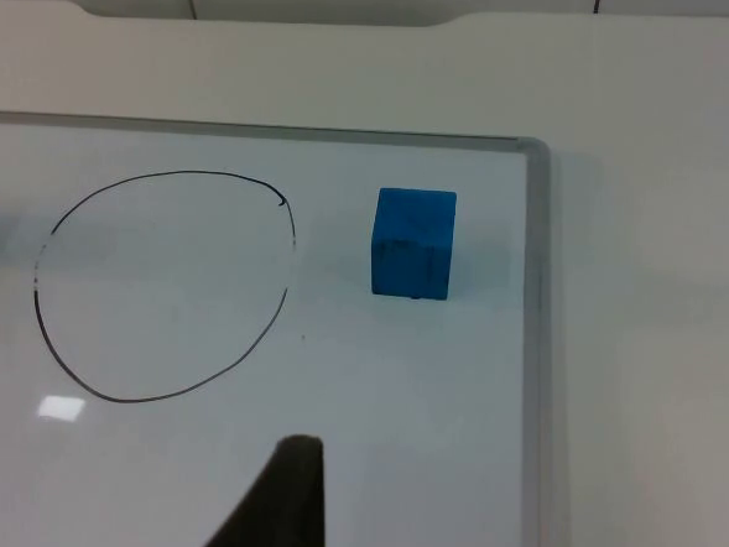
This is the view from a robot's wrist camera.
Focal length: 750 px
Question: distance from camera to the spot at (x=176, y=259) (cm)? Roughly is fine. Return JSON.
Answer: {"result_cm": 52}

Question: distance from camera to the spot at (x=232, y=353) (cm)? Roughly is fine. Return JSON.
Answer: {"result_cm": 46}

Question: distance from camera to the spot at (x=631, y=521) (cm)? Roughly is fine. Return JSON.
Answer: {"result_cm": 38}

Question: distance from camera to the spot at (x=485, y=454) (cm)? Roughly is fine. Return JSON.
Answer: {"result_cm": 40}

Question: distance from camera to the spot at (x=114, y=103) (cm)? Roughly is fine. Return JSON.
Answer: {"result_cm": 65}

